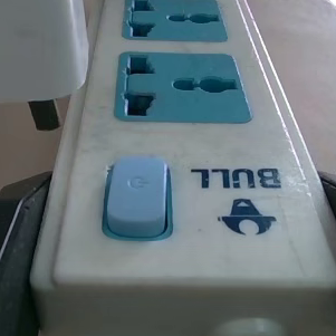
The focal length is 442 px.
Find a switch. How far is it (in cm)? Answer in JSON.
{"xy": [138, 199], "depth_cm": 8.1}
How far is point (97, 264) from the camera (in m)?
0.074
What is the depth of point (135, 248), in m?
0.077
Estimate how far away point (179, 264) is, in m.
0.075
